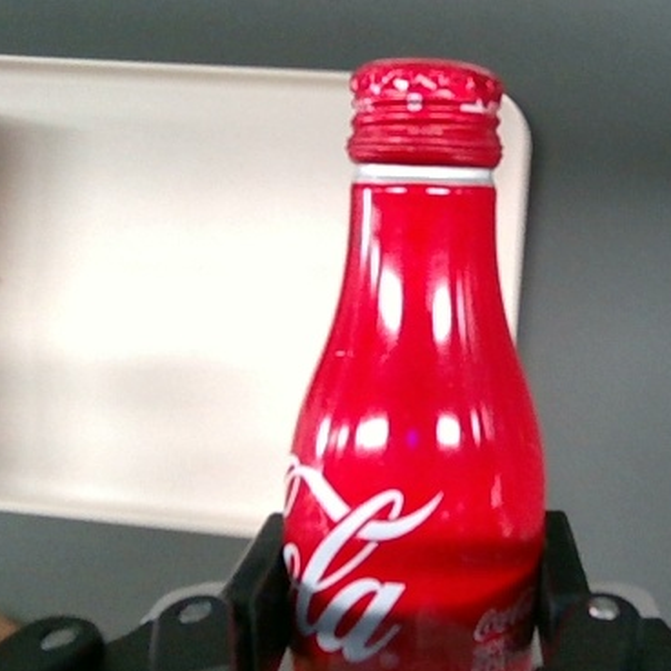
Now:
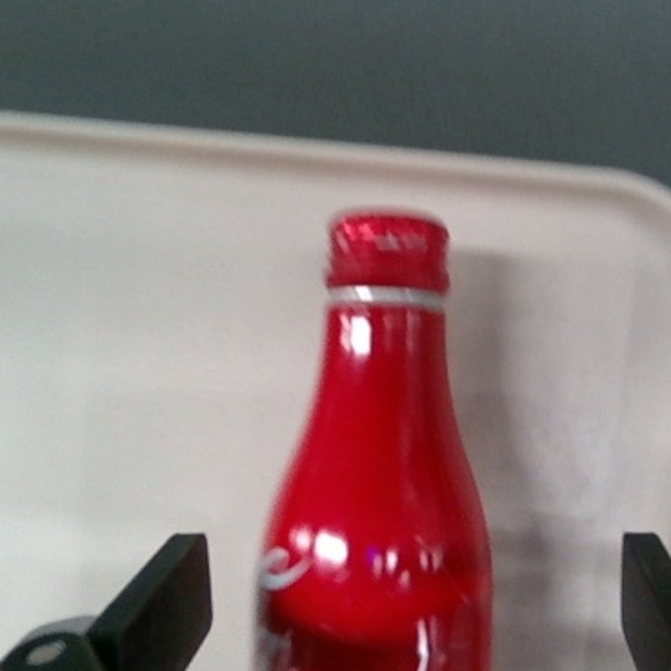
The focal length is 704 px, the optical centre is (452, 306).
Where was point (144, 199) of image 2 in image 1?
[233, 106]
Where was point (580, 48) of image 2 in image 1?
[451, 16]
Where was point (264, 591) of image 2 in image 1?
moved
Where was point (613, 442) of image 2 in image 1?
hidden
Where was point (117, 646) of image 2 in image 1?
on the gripper
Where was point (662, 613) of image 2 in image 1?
on the gripper
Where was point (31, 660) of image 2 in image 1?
on the gripper
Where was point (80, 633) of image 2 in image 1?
on the gripper
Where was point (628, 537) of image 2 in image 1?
on the gripper
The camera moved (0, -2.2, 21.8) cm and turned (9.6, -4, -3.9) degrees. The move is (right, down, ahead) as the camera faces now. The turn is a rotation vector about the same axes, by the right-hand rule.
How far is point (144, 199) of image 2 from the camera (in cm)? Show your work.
In image 1: (233, 106)
Lens distortion: small
Corrected for the turn = (233, 106) rotated by (-9.6, 4, 3.9) degrees = (302, 219)
Shift in x = 302 − 144 = 158 px
Pixels from centre = 302 − 452 = -150 px
Depth = (focal length × move right − pixels from centre × move ahead) ÷ shift = (704 × 0 − (-150) × 21.8) ÷ 158 = (0 − (-3270)) ÷ 158 = 3270 ÷ 158 = 20.7 cm
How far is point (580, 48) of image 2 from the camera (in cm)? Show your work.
In image 1: (451, 16)
Lens distortion: small
Corrected for the turn = (451, 16) rotated by (-9.6, 4, 3.9) degrees = (514, 148)
Shift in y = 148 − 48 = 100 px
Pixels from centre = 148 − 306 = -158 px
Depth = (focal length × move down − pixels from centre × move ahead) ÷ shift = (704 × (-2.2) − (-158) × 21.8) ÷ 100 = (-1548.8 − (-3444.4)) ÷ 100 = 1895.6 ÷ 100 = 19.0 cm
